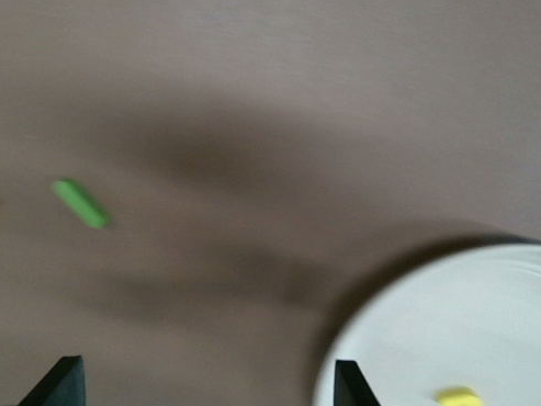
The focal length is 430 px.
**Question:** Can you tell how far the beige plate located at (502,312) is from the camera?
A. 0.54 m
B. 0.25 m
C. 1.16 m
D. 2.49 m
**Answer:** B.

**Question:** Camera distance of the point at (146,364)?
A. 0.26 m
B. 0.52 m
C. 0.06 m
D. 0.13 m
**Answer:** A.

**Question:** Given the point at (44,170) and the point at (457,373), return the one closer to the camera.
A. the point at (44,170)
B. the point at (457,373)
**Answer:** A.

**Question:** Is the point at (11,88) or is the point at (258,337) the farther one from the camera?
A. the point at (11,88)
B. the point at (258,337)
**Answer:** B.

**Question:** Looking at this photo, what's the depth of the point at (177,241)?
A. 0.39 m
B. 0.64 m
C. 0.24 m
**Answer:** C.

**Question:** Quick sanity check: the point at (230,134) more than 0.1 m out from the camera?
A. No
B. Yes
**Answer:** B.

**Question:** Kindly provide the distance between the beige plate located at (502,312) and the point at (230,134).
A. 0.33 m
B. 1.09 m
C. 0.60 m
D. 0.18 m
**Answer:** D.

